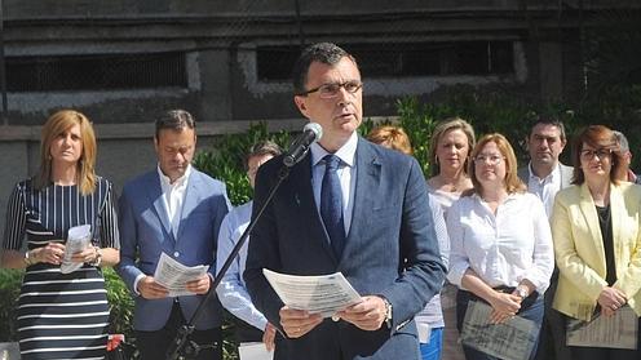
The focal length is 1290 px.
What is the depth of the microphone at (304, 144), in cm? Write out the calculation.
Edge pixels: (319, 124), (284, 164)
Real size across the view: about 19.8 cm
Size in pixels = sqrt((319 - 284)^2 + (164 - 124)^2) = 53 px
Depth = focal length * real size / size in pixels = 1290 * 19.8 / 53 = 481.9 cm
